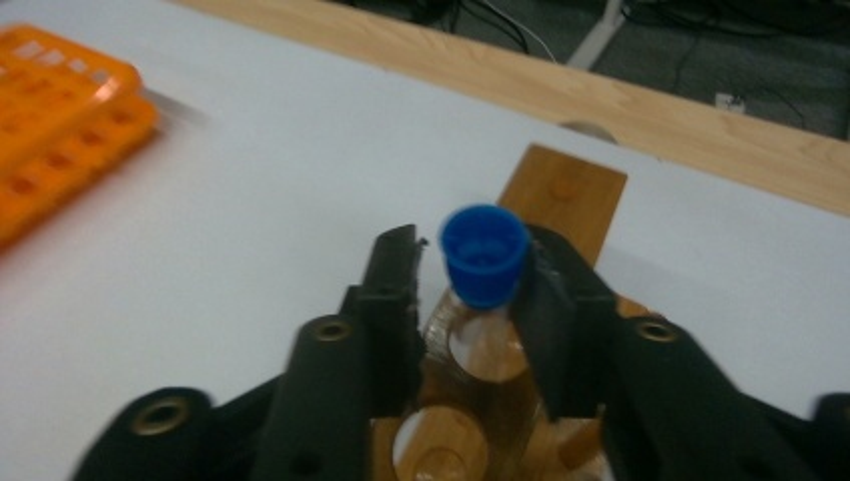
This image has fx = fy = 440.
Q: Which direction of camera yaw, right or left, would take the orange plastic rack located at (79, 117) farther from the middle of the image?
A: right
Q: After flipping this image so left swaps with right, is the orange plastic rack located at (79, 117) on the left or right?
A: right
